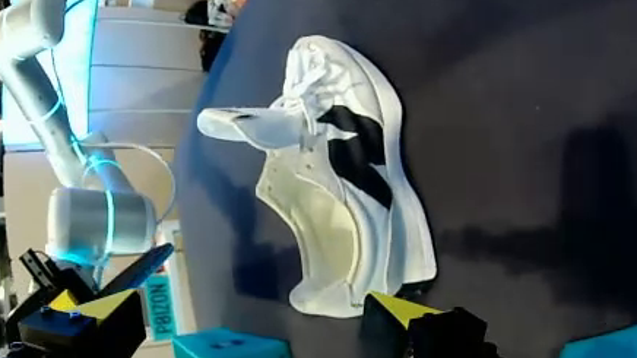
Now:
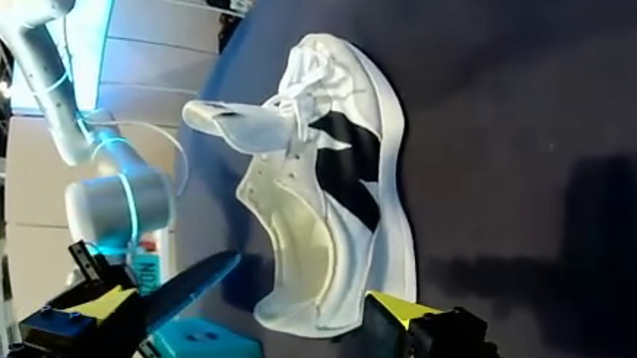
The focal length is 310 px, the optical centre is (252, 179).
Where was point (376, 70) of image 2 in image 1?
[369, 64]
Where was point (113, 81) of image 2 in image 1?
[101, 108]
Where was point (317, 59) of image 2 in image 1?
[314, 59]
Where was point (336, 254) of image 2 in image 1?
[360, 233]
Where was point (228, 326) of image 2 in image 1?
[252, 332]
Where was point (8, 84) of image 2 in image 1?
out of view
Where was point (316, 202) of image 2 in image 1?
[334, 188]
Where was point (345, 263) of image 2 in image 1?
[369, 241]
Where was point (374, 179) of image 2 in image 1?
[382, 162]
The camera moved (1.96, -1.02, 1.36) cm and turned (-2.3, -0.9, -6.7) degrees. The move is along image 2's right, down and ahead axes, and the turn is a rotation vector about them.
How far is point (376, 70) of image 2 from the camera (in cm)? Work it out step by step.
Match in image 1: (369, 64)
Lens distortion: too large to triangulate
Depth ≈ 25.2 cm
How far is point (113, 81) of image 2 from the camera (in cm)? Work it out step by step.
Match in image 1: (101, 108)
Lens distortion: too large to triangulate
Depth ≈ 222.1 cm
